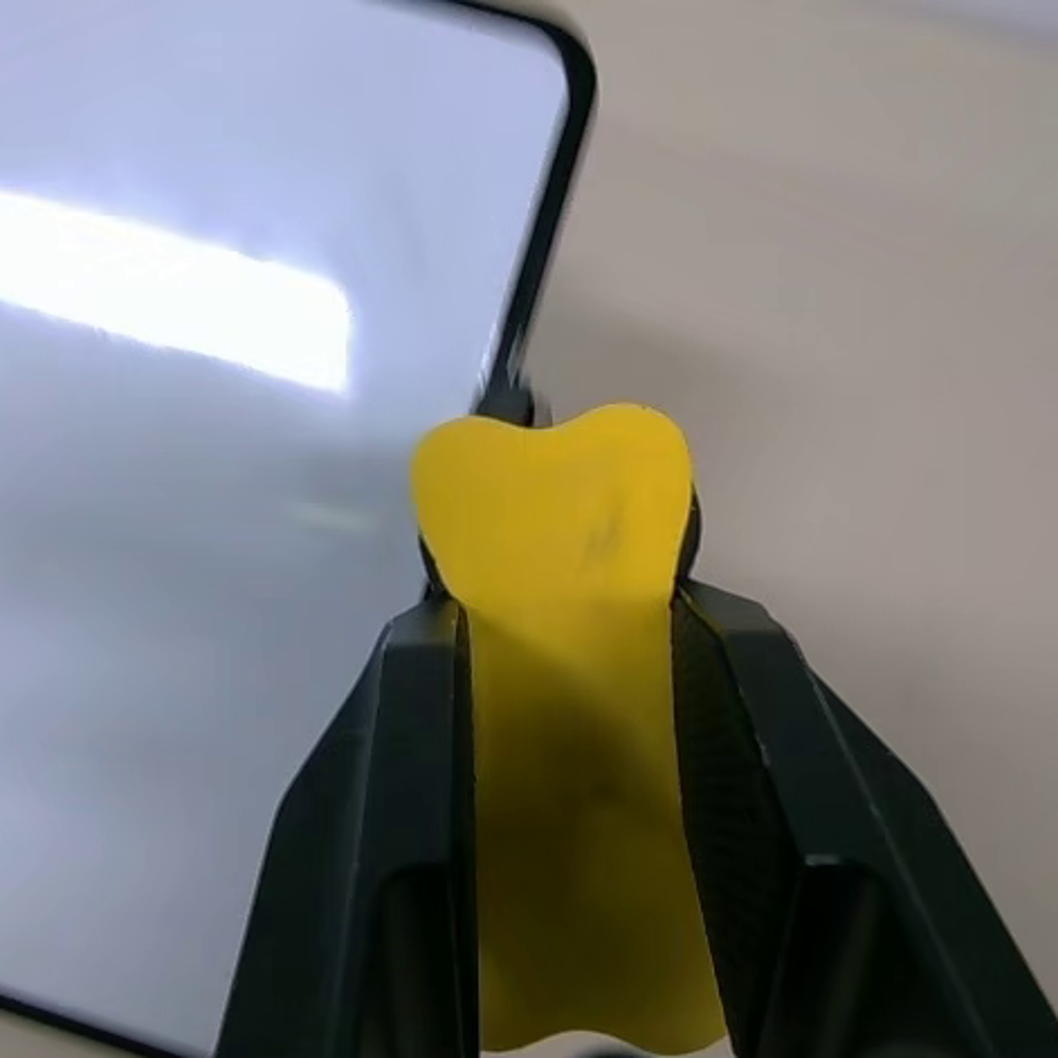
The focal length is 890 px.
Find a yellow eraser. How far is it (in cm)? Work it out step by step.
Pixel: (567, 719)
Opposite edges: (547, 427), (606, 1035)
Apparent size = sqrt((606 - 547)^2 + (1035 - 427)^2) = 611 px
Physical size: about 6.4 cm
Distance from the camera = focal length * physical size / apparent size = 890 * 6.4 / 611 = 9.3 cm
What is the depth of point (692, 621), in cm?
8.8
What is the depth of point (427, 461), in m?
0.099
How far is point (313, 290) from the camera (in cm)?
15.4
